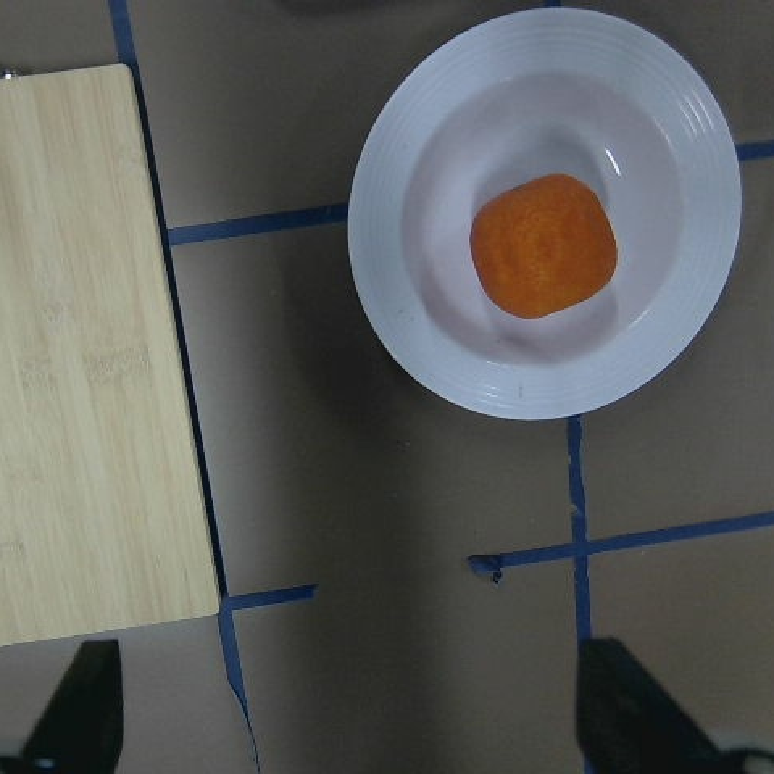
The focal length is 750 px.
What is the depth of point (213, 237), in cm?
44.0
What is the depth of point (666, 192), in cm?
43.4
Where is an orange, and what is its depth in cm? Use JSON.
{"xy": [544, 249], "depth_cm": 38.7}
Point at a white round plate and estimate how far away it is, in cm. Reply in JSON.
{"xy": [540, 92], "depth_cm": 41.7}
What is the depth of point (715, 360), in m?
0.477
